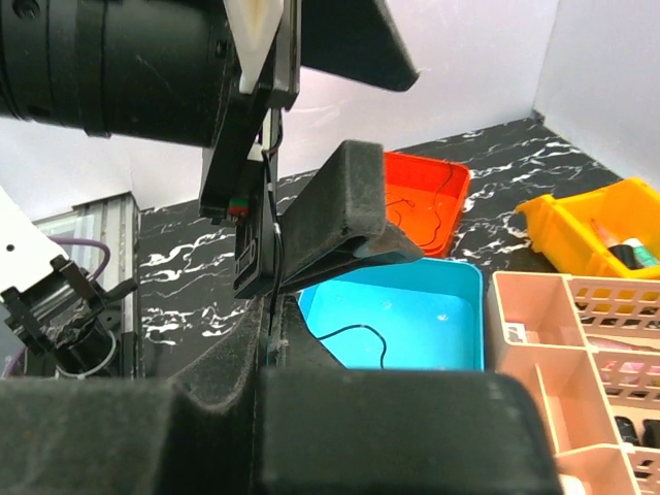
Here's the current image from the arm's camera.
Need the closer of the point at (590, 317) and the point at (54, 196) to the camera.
the point at (590, 317)
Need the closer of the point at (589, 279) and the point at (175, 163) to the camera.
the point at (589, 279)
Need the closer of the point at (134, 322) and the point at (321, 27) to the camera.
the point at (321, 27)
